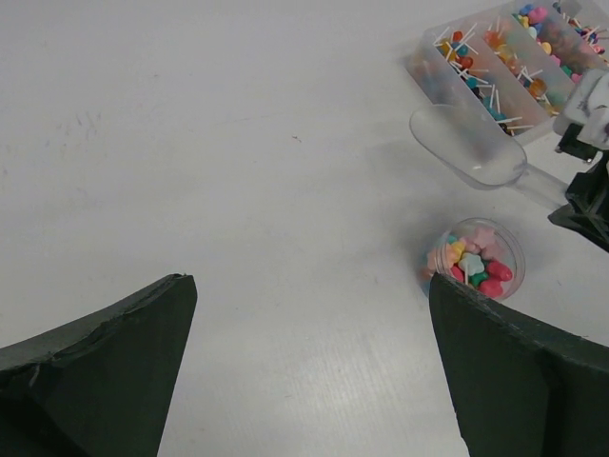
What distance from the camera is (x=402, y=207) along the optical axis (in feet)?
1.511

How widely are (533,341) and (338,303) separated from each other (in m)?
0.330

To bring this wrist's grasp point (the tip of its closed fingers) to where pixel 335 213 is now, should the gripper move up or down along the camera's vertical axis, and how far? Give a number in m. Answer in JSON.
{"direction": "up", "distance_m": 0.035}

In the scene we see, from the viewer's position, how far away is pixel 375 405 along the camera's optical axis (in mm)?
374

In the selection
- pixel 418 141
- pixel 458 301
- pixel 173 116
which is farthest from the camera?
pixel 418 141

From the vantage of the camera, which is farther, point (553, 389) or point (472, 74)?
point (472, 74)

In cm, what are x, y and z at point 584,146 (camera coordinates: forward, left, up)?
(25.7, -17.9, 5.3)

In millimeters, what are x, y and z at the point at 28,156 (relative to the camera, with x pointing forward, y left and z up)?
(425, 283, 73)

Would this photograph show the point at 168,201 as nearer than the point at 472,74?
Yes

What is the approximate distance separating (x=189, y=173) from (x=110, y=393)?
37.2 centimetres

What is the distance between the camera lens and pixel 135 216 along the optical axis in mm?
415

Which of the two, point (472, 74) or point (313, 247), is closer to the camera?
point (313, 247)

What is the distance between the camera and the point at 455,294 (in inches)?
4.75

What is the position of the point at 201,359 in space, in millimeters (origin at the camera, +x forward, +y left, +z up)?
(372, 93, -117)

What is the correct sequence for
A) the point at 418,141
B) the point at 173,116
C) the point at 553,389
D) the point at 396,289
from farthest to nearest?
the point at 418,141 > the point at 173,116 > the point at 396,289 > the point at 553,389

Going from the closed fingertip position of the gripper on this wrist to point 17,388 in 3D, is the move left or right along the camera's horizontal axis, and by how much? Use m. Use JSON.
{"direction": "left", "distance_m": 0.046}

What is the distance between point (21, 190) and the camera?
0.410 m

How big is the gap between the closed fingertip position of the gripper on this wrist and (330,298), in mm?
265

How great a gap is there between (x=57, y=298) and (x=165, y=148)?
18.3 cm

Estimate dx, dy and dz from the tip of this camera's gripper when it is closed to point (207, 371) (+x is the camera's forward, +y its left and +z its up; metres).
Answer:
(0.219, 0.088, -0.108)

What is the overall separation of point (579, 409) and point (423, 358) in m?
0.355

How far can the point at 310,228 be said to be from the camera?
0.436 m

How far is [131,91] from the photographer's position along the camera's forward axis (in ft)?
1.548

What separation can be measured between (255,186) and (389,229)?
15.2cm

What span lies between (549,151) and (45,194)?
1.926 ft

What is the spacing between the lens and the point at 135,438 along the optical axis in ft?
0.337

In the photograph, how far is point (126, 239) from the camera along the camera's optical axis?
1.329 ft
